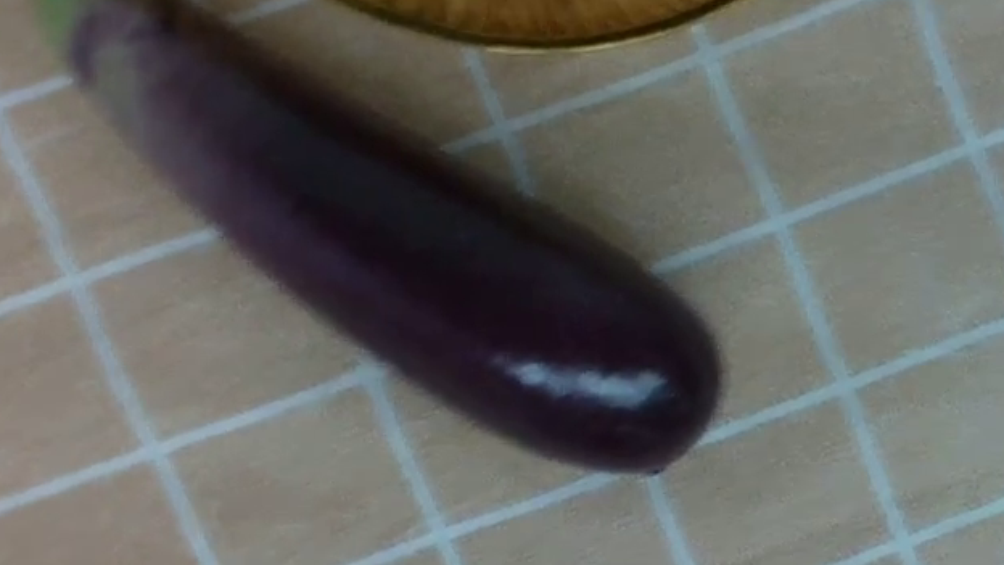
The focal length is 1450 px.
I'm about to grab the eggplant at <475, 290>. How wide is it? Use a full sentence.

The true width of the eggplant at <475, 290> is 0.037 meters.

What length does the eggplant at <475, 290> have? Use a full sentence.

End to end, the eggplant at <475, 290> spans about 0.153 meters.

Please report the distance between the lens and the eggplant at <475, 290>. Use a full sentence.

The distance between the lens and the eggplant at <475, 290> is 0.273 meters.

